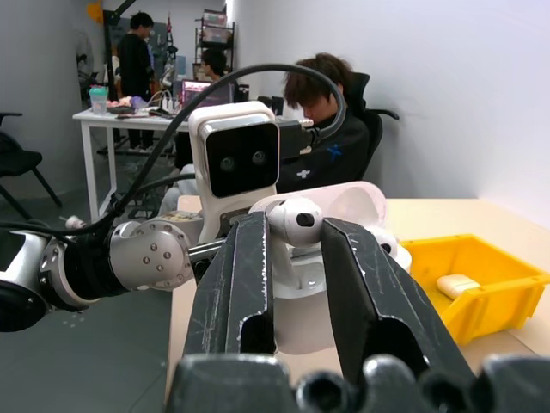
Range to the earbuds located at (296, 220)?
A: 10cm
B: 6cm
A
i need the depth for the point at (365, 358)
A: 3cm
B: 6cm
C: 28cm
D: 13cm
B
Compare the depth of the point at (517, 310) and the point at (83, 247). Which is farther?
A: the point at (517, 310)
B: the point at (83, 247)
A
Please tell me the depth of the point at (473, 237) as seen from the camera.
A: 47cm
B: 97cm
A
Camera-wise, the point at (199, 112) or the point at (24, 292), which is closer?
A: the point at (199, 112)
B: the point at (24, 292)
A
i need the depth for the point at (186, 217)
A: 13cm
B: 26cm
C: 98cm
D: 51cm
B
